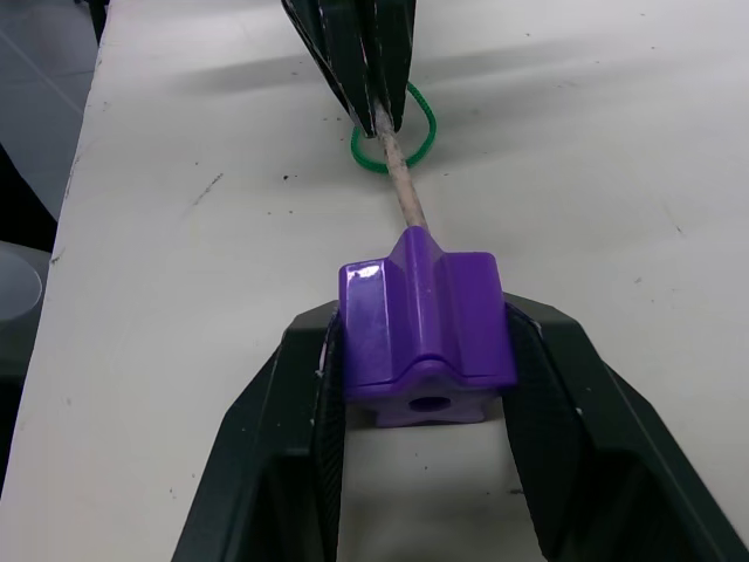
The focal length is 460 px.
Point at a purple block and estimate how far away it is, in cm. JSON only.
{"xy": [427, 354], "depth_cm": 7.3}
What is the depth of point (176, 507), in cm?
8.5
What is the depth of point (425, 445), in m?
0.090
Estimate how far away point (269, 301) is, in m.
0.110
